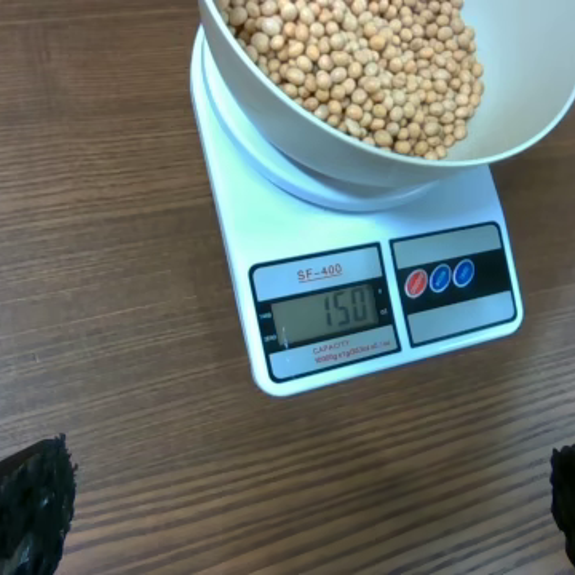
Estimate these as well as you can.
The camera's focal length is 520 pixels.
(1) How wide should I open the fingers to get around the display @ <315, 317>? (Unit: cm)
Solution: 2 cm.
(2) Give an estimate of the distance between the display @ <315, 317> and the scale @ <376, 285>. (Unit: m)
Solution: 0.04 m.
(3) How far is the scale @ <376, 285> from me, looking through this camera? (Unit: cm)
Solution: 26 cm.
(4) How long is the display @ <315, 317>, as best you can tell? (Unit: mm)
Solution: 51 mm.
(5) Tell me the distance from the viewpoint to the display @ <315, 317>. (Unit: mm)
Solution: 246 mm.
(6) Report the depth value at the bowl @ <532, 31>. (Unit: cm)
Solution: 24 cm.
